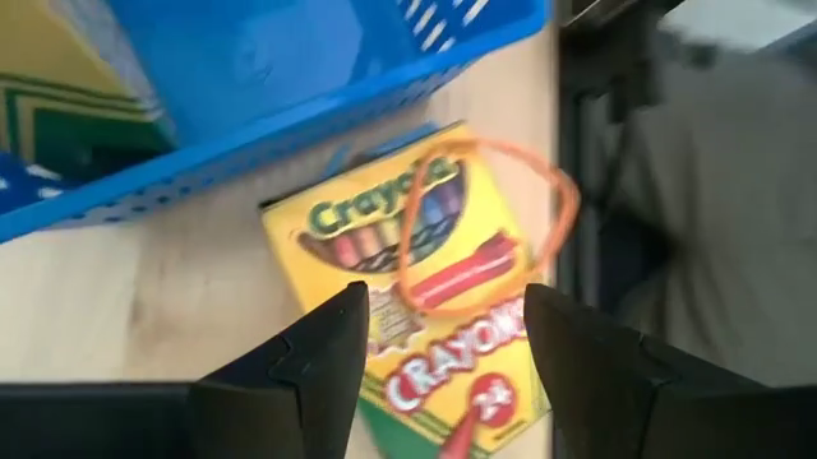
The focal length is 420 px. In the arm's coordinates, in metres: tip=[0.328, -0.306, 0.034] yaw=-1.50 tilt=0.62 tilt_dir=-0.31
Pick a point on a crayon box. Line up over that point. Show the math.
Crayon box: pixel (452, 395)
Spot straight below the gripper: (431, 308)
Offset right in the image ≈ 0.007 m
Offset up in the image ≈ -0.026 m
Image right, in the arm's axes = (cos(yaw), sin(yaw)) = (cos(-1.50), sin(-1.50)) = (0.071, -0.997)
Image up, in the arm's axes = (-sin(yaw), cos(yaw)) = (0.997, 0.071)
Move = offset right × image right + offset up × image up = 0.007 × (0.071, -0.997) + (-0.026) × (0.997, 0.071) = (-0.025, -0.009) m
Target = tip + move = (0.328, -0.306) + (-0.025, -0.009) = (0.303, -0.315) m
Distance to move = √((-0.025)² + (-0.009)²) = 0.027 m
Lined up before moving (within 0.02 m)? 0.027 ≥ 0.02, so no
